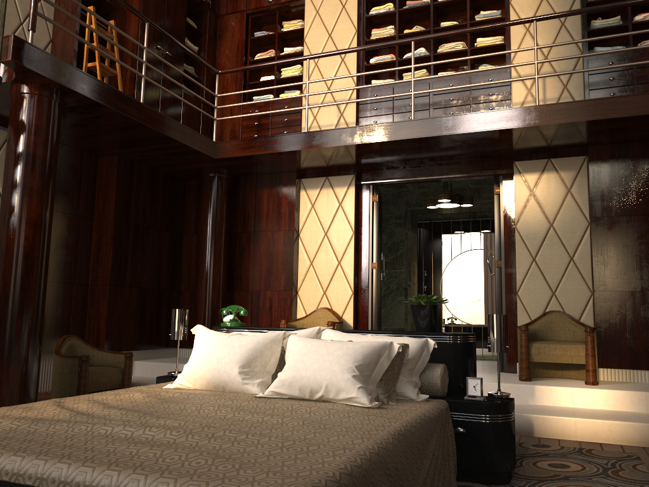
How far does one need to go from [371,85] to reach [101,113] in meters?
2.22

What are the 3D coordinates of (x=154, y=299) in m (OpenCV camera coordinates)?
(-1.71, 0.57, 5.68)

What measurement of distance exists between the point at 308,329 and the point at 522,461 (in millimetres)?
1307

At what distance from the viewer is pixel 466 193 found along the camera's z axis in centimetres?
674

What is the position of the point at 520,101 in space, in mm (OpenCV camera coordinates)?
(1769, -1283, 5069)

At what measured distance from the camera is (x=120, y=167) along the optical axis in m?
5.30

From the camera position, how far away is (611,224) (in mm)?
4572

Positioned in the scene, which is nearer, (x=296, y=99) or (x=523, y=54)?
(x=523, y=54)

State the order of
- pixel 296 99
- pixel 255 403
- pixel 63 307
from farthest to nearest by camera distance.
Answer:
pixel 296 99 > pixel 63 307 > pixel 255 403

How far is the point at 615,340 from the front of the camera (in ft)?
14.6

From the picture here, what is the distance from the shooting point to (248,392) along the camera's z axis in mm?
2429

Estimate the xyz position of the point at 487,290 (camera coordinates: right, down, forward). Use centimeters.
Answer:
(198, 57, 681)

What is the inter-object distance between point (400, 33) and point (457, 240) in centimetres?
261

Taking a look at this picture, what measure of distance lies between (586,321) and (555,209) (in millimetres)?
974

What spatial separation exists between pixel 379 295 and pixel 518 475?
10.5ft

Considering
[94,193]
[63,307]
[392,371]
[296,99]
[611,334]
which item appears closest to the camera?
[392,371]

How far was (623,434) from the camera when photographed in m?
3.40

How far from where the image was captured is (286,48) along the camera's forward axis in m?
6.29

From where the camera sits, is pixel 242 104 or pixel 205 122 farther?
pixel 205 122

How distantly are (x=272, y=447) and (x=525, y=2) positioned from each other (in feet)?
16.4

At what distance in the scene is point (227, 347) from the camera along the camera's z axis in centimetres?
254

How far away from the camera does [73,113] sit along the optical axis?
4.20 meters

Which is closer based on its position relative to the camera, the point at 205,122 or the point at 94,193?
the point at 94,193
